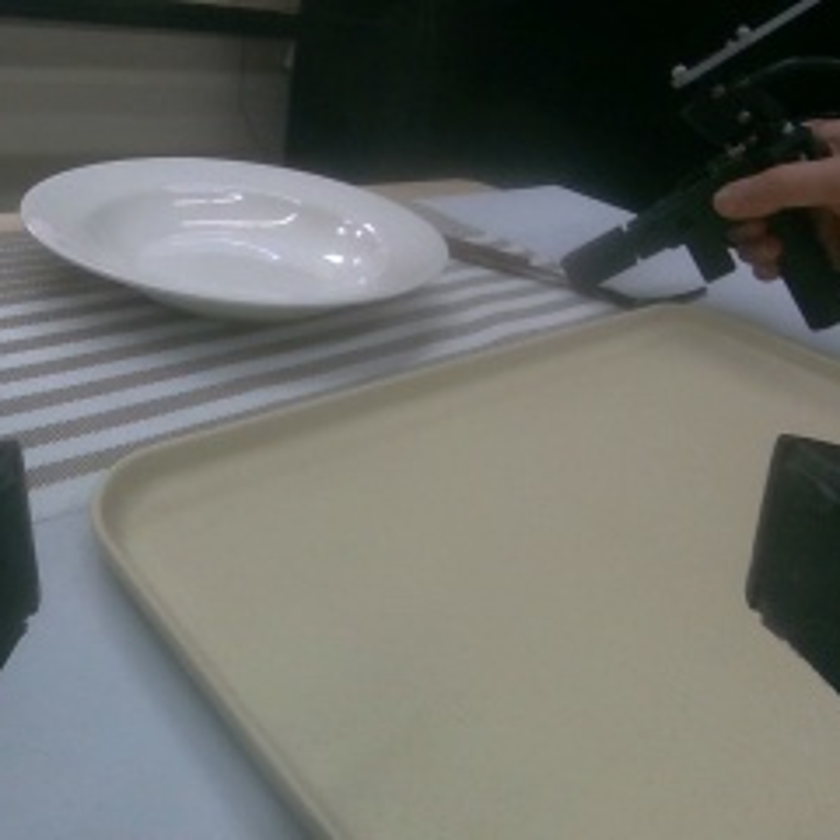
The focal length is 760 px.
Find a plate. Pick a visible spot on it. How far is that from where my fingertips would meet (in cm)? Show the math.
Where the fingertips would meet: pixel (380, 470), depth ≈ 11.4 cm
Plate: pixel (232, 225), depth ≈ 45.0 cm
Forward = object depth - fingertip depth = 45.0 - 11.4 = 33.6 cm
Right of the fingertips ≈ -5.9 cm
Down from the fingertips ≈ -12.3 cm
Distance = sqrt(forward^2 + right^2 + down^2) = sqrt(33.6^2 + (-5.9)^2 + (-12.3)^2) = 36.3 cm
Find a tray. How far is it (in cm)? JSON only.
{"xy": [551, 579], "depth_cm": 23.5}
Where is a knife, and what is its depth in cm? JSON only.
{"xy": [502, 260], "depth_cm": 49.8}
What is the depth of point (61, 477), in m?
0.248
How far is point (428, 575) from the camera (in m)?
0.228
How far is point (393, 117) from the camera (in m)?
1.426
